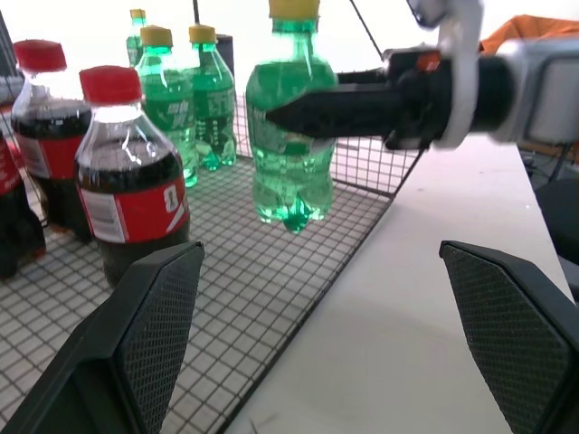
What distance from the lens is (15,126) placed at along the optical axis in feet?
0.832

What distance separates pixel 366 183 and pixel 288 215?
0.169m

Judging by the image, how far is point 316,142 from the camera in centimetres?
22.5

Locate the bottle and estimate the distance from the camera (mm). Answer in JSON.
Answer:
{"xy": [292, 136], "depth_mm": 231}

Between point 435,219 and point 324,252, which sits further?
point 435,219

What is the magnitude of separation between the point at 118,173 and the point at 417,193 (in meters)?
0.328

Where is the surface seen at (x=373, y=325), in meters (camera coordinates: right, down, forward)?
(0.059, 0.075, 0.249)

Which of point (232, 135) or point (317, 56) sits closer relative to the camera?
point (317, 56)

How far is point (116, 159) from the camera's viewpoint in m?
0.196

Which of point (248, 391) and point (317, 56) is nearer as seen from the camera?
point (248, 391)

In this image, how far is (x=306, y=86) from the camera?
223mm

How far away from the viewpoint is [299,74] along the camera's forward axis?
0.732 feet

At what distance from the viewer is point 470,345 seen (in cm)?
8.8

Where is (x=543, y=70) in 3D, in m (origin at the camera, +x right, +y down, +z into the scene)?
(0.131, -0.076, 0.182)

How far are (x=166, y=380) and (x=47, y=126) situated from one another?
251 mm

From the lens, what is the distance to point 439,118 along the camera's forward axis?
197mm

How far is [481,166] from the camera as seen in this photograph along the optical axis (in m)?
0.490

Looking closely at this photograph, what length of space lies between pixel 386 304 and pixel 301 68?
176 millimetres
